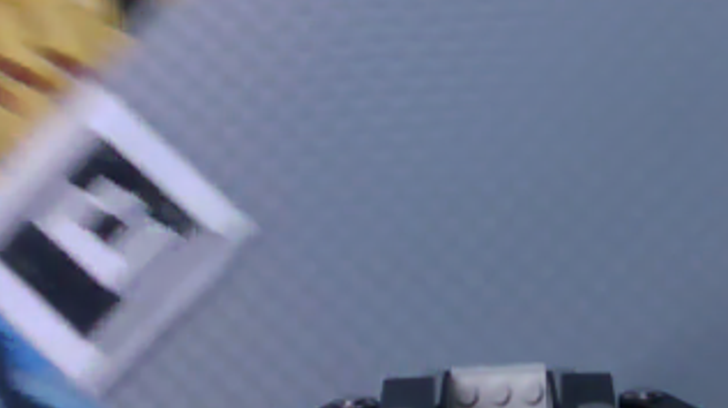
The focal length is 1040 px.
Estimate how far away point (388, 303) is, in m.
0.320
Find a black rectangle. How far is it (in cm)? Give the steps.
Position in the image: (35, 259)
Endpoints: (13, 236), (103, 319)
Apparent size = √((103 - 13)² + (319 - 236)²) = 122 px
Physical size ≈ 3.8 cm
Depth = focal length · physical size / apparent size = 1040 · 3.8 / 122 = 32.4 cm
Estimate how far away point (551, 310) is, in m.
0.319
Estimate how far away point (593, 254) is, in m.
0.319
